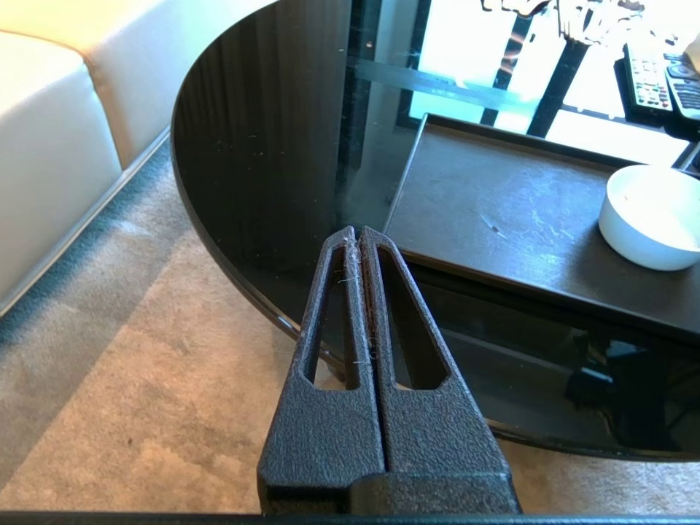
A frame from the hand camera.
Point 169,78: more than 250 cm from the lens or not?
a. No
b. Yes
a.

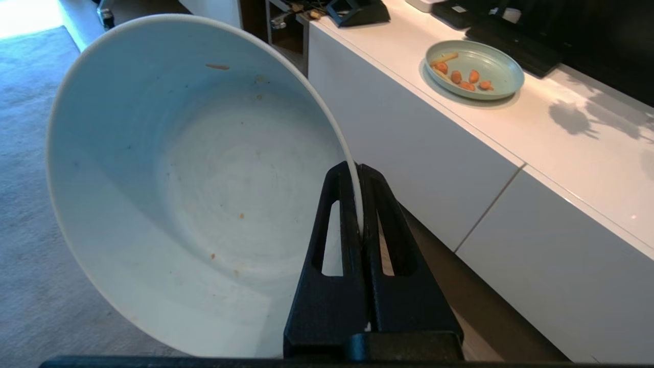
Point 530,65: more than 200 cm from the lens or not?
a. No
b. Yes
a.

